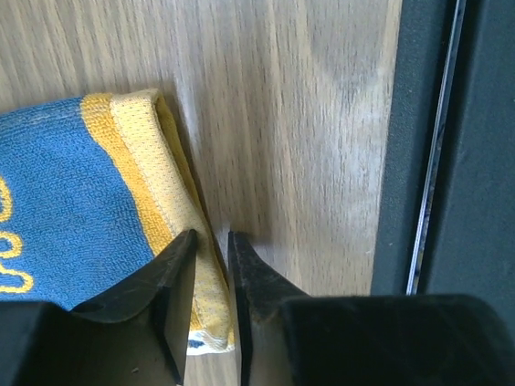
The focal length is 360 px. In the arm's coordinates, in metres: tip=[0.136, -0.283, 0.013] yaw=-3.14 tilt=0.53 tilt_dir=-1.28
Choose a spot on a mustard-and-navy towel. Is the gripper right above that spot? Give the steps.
Mustard-and-navy towel: pixel (59, 196)
Spot straight below the gripper: (211, 236)
Error right in the picture ≈ -0.061 m
Error up in the picture ≈ 0.017 m
Picture right, in the arm's axes = (cos(yaw), sin(yaw)) = (cos(-3.14), sin(-3.14)) = (-1.000, -0.002)
Picture up, in the arm's axes = (-sin(yaw), cos(yaw)) = (0.002, -1.000)
Move = error right · picture right + error up · picture up = -0.061 · (-1.000, -0.002) + 0.017 · (0.002, -1.000) = (0.061, -0.017) m
Goal = tip + move = (0.136, -0.283) + (0.061, -0.017) = (0.197, -0.300) m
Distance to move = √(0.061² + (-0.017)²) = 0.063 m
Lined up (within 0.02 m)? 0.063 ≥ 0.02, so no
